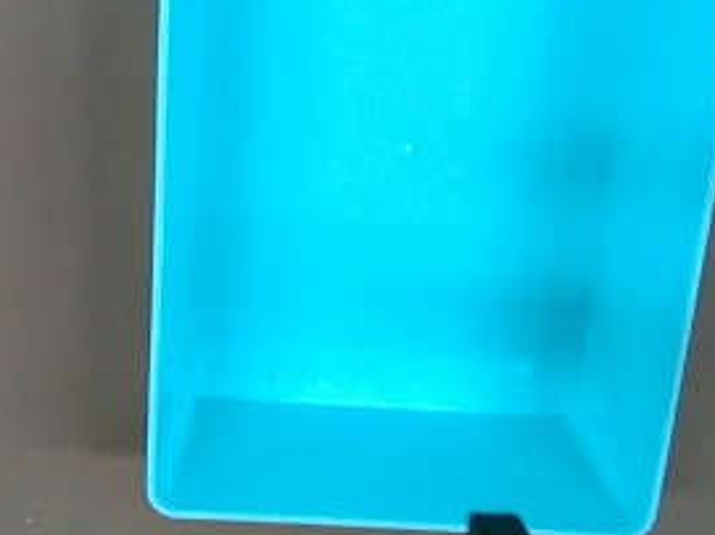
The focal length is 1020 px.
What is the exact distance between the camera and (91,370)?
1.875 ft

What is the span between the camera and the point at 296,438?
0.556 m

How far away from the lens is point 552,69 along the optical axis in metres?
0.531

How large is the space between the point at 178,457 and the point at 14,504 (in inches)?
5.53

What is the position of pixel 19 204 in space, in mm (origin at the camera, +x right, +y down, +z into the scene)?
(-182, -34, 533)

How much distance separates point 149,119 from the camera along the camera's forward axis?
524 mm

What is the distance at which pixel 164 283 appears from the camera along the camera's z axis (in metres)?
0.458

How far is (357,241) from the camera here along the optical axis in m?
0.556

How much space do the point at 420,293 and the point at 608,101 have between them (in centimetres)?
14.2

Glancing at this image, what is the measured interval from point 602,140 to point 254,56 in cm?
18.7

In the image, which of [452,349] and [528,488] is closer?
[528,488]

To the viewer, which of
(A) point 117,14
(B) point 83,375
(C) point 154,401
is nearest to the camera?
(C) point 154,401

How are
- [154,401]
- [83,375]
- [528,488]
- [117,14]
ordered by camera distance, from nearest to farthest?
[154,401]
[117,14]
[528,488]
[83,375]

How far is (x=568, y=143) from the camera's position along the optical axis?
54.6cm

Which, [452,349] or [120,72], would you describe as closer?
[120,72]

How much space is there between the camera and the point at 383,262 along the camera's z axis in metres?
0.562

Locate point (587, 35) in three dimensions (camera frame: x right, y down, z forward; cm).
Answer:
(11.6, -11.9, 52.6)

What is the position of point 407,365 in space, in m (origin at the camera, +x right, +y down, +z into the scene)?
(0.026, 0.053, 0.584)

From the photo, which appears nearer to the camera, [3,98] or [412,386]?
[3,98]

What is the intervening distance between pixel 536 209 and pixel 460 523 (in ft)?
0.550

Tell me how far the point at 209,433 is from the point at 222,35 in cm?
21.1

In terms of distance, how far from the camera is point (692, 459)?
2.033ft

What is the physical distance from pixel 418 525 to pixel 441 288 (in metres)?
0.131
